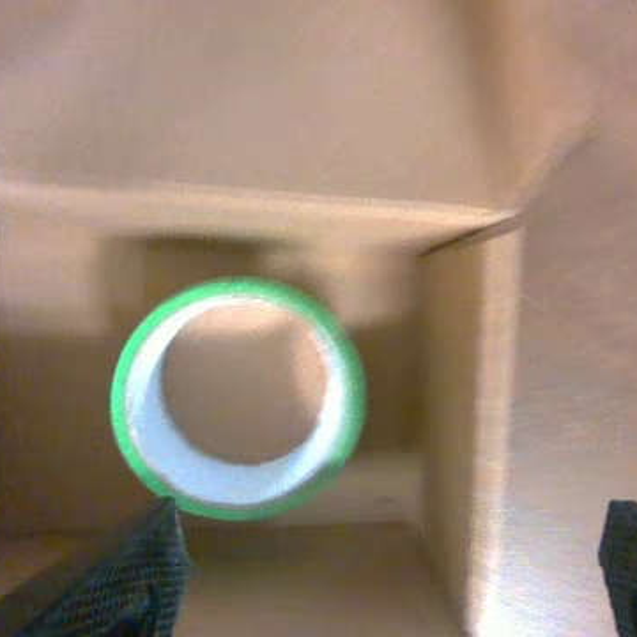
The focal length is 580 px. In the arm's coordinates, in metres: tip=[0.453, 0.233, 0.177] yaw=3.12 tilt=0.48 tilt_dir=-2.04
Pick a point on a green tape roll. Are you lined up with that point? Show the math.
Green tape roll: at (222, 489)
Where the gripper would land: (313, 388)
Gap right in the image: about -0.039 m
Gap up in the image: about -0.037 m
Image right, in the arm's axes = (cos(yaw), sin(yaw)) = (cos(3.12), sin(3.12)) = (-1.000, 0.022)
Image up, in the arm's axes = (-sin(yaw), cos(yaw)) = (-0.022, -1.000)
Move = gap right * image right + gap up * image up = -0.039 * (-1.000, 0.022) + (-0.037) * (-0.022, -1.000) = (0.040, 0.036) m
Goal = tip + move = (0.453, 0.233) + (0.040, 0.036) = (0.493, 0.269) m
Distance to move = sqrt(0.040^2 + 0.036^2) = 0.054 m
Lined up (within 0.02 m)? 0.054 >= 0.02, so no
